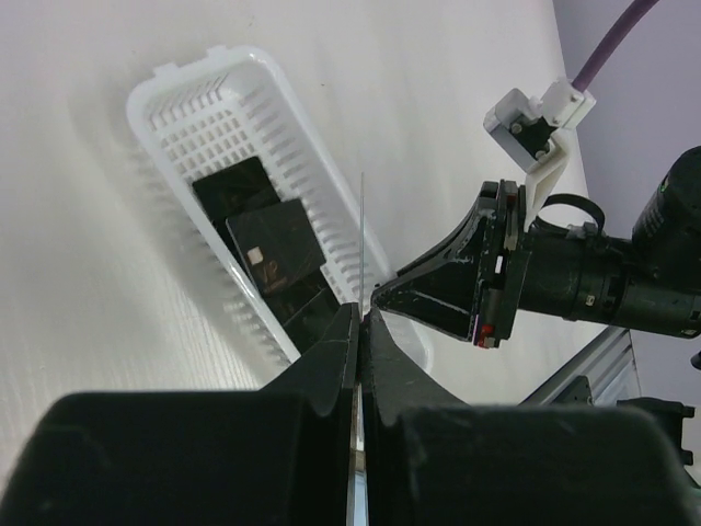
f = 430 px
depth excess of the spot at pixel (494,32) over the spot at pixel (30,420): 337mm
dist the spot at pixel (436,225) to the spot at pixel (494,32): 301mm
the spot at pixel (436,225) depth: 434mm
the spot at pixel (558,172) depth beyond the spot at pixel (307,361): 146mm
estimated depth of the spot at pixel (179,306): 263mm
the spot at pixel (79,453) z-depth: 31mm
